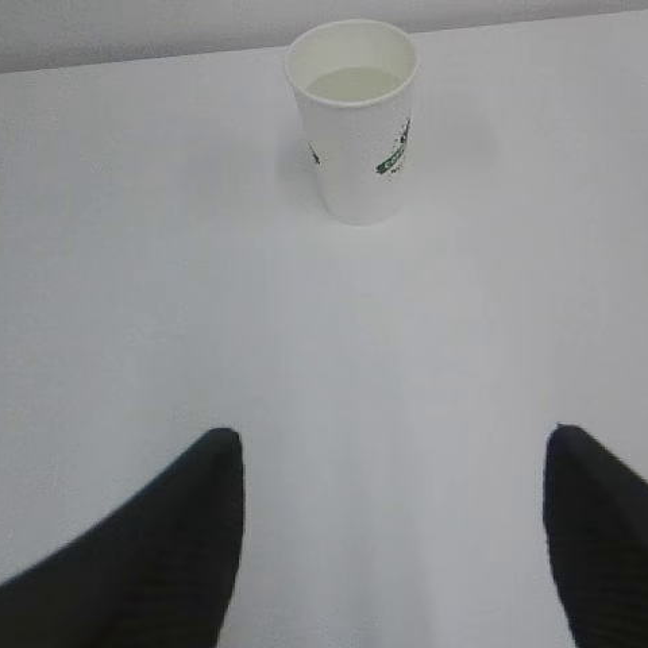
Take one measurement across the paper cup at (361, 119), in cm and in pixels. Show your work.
Actual size ≈ 7.5 cm
Opposite edges: (302, 136), (414, 105)
Apparent size = sqrt((414 - 302)^2 + (136 - 105)^2) = 116 px
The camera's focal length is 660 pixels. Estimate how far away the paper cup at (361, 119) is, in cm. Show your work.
Depth = focal length * actual size / apparent size = 660 * 7.5 / 116 = 42.7 cm
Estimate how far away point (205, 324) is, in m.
0.426
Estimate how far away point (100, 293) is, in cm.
44.5
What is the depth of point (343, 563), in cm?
33.2
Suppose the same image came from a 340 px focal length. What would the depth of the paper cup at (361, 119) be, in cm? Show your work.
Depth = focal length * actual size / apparent size = 340 * 7.5 / 116 = 22.0 cm
